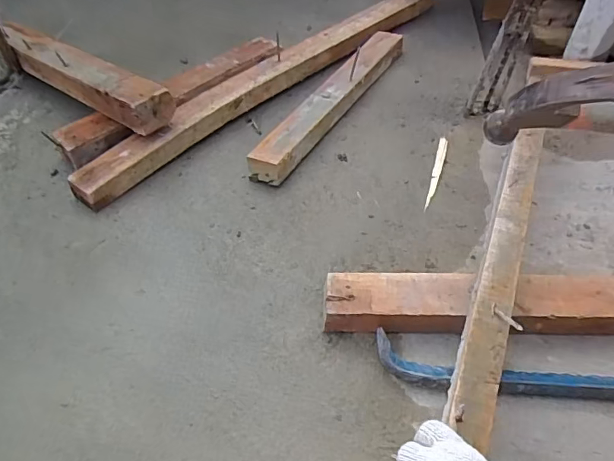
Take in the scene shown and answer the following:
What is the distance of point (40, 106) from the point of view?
904mm

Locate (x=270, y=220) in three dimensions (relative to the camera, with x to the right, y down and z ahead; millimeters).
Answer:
(-53, -15, 690)

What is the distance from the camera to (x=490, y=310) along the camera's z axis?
1.552 feet

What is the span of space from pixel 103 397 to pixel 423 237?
0.446 meters

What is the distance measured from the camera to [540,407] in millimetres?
506

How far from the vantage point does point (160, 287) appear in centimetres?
62.0

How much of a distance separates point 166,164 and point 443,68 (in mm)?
583

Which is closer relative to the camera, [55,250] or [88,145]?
[55,250]

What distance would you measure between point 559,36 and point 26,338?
3.726ft

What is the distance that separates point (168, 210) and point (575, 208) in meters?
0.595

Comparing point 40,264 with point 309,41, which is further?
point 309,41

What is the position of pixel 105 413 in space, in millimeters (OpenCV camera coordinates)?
(-215, 196, 510)

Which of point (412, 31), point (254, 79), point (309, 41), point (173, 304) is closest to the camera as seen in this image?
point (173, 304)

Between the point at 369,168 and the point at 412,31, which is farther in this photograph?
the point at 412,31

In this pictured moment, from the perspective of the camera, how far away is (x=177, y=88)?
2.842 ft

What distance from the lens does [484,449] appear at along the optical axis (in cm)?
38.9

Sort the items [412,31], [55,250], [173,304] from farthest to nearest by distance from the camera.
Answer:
[412,31], [55,250], [173,304]

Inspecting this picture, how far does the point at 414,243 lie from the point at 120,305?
0.397 m

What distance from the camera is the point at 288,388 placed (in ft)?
1.720

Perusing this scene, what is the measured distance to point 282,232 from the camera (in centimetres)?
67.5

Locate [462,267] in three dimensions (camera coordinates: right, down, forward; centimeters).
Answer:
(20.5, 4.9, 62.9)

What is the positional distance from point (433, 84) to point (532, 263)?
0.441 metres

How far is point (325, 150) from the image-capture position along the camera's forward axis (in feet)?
2.602
